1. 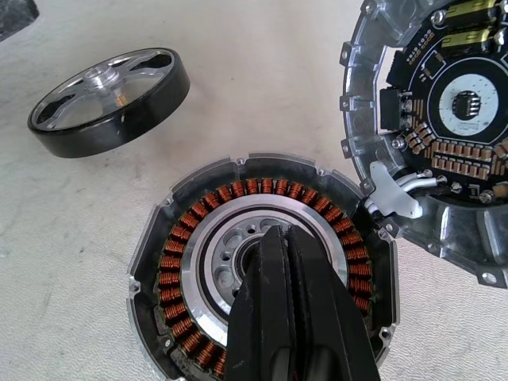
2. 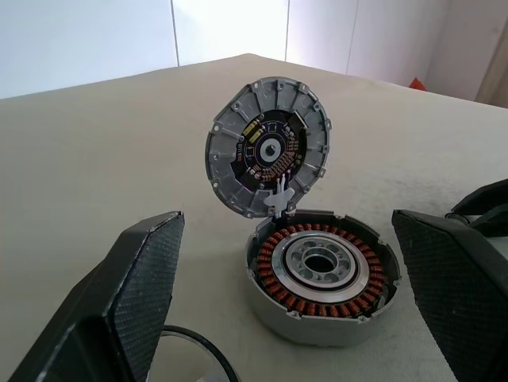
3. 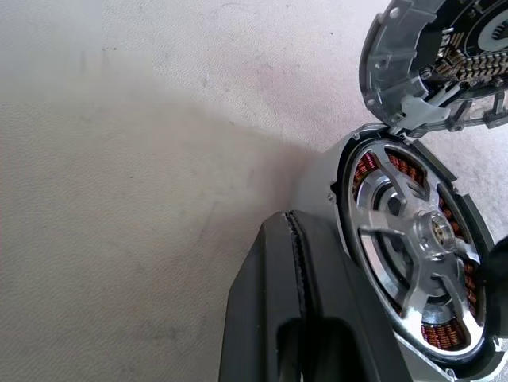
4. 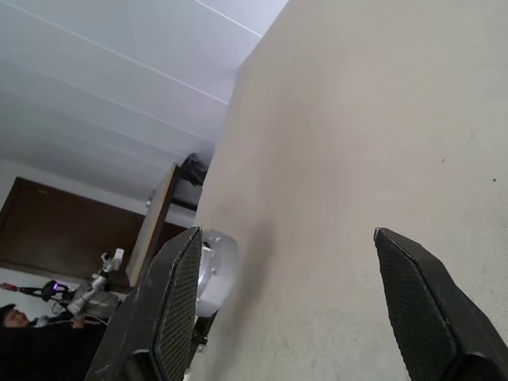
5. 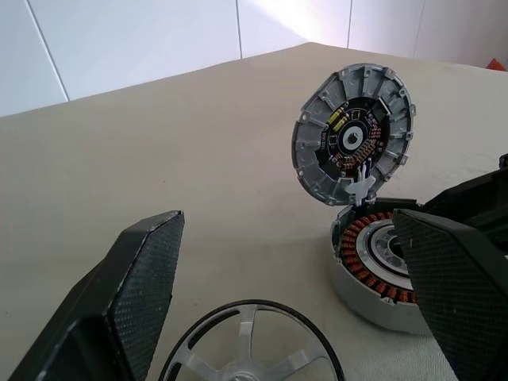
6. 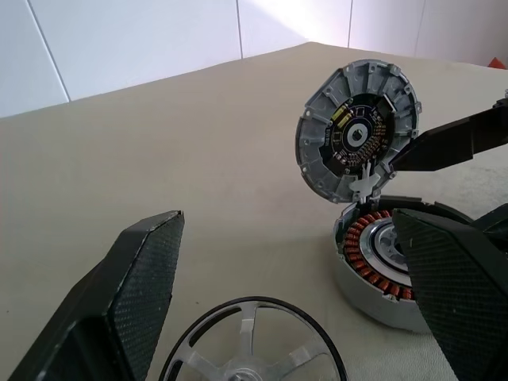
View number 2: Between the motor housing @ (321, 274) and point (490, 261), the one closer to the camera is point (490, 261).
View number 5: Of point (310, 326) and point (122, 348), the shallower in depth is point (122, 348).
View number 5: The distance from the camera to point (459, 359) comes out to 70 mm.
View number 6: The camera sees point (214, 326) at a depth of 164 mm.
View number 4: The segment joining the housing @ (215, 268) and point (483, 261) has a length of 224 mm.
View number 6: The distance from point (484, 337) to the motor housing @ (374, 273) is 108 mm.
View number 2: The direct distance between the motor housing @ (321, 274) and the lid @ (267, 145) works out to 80 mm.
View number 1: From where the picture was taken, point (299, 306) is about 66 mm away.
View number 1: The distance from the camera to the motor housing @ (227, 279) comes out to 106 mm.
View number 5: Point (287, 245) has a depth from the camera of 222 mm.
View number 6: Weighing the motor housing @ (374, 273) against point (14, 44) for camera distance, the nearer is the motor housing @ (374, 273).
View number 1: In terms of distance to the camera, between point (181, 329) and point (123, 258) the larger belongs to point (123, 258).
